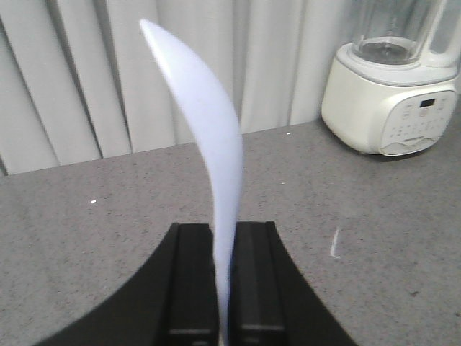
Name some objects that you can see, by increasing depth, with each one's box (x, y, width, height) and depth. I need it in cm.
1. white blender: [321, 0, 140, 156]; 61.4 cm
2. white curtain: [0, 0, 353, 174]; 62.4 cm

